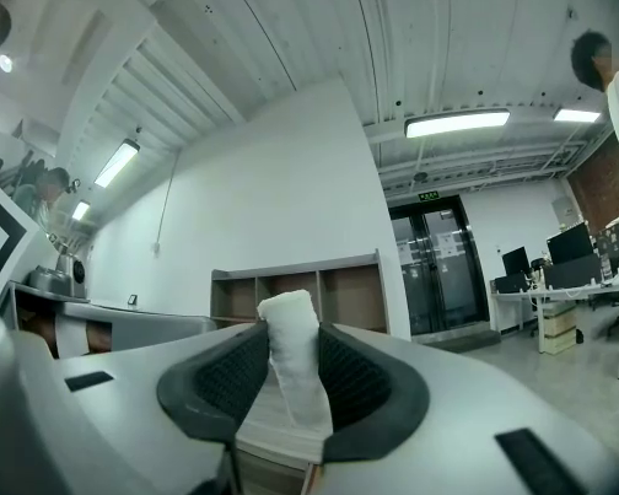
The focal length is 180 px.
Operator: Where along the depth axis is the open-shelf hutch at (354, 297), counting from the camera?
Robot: 33 in.
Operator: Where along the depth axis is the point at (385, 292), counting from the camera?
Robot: 27 in.
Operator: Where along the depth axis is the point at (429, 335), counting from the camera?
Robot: 115 in.
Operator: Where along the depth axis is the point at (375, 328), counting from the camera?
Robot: 30 in.
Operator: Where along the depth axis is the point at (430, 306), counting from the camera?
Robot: 122 in.
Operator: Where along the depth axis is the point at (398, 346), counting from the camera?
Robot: 3 in.
